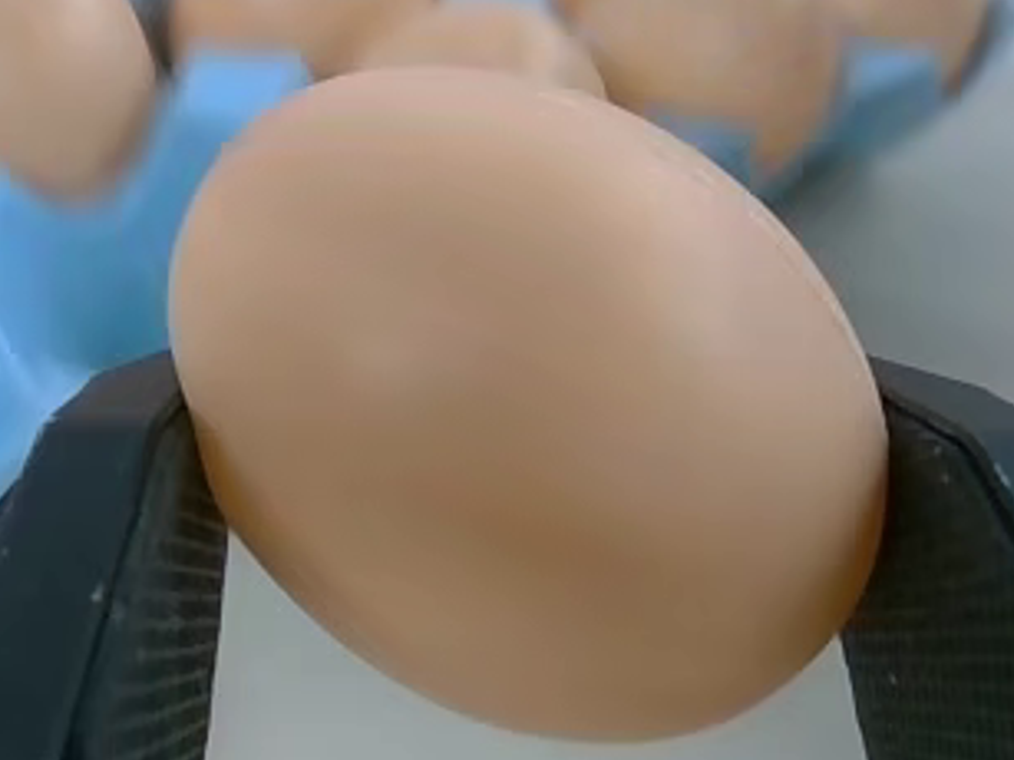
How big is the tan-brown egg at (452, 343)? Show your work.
Physical span ≈ 4.9 cm
Endpoints: (223, 160), (824, 641)
Span in pixels = √((824 - 223)² + (641 - 160)²) = 770 px
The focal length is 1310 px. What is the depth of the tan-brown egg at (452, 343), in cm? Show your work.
Depth = focal length · physical span / span in pixels = 1310 · 4.9 / 770 = 8.3 cm
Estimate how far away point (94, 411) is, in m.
0.082
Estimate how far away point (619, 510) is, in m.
0.076
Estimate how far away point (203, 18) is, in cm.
20.1
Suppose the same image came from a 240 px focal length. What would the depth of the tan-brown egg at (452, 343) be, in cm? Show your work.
Depth = focal length · physical span / span in pixels = 240 · 4.9 / 770 = 1.5 cm
